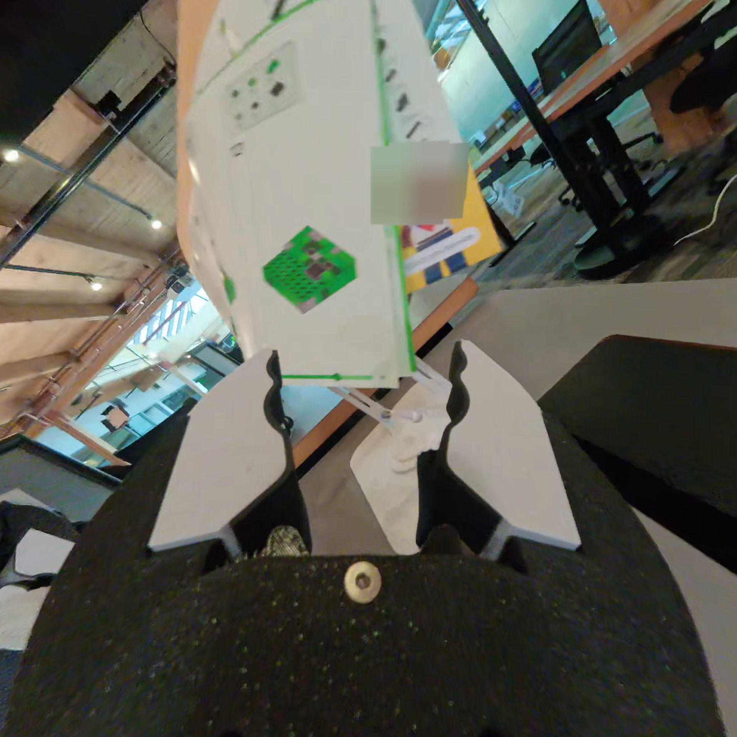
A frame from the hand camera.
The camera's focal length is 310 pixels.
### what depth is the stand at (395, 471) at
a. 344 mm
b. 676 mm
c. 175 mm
a

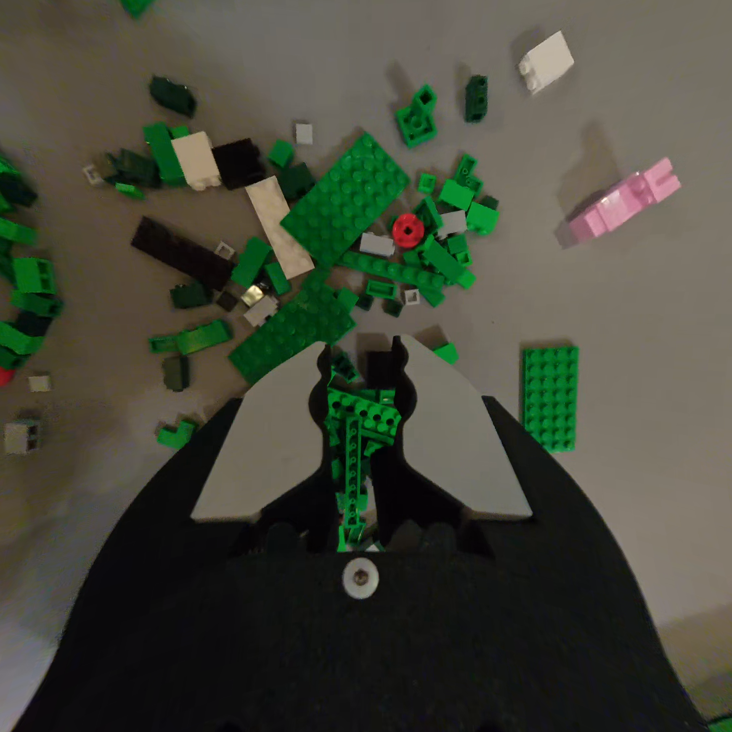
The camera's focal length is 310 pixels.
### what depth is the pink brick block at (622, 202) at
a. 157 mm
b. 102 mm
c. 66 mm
a

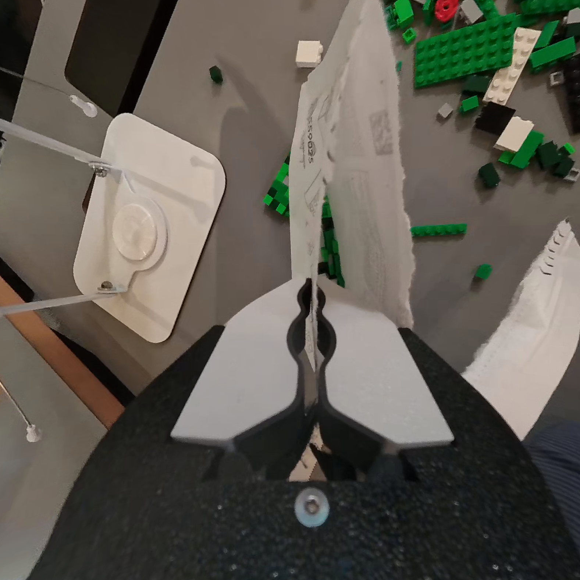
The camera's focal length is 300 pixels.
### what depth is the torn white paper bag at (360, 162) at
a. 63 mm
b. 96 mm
b

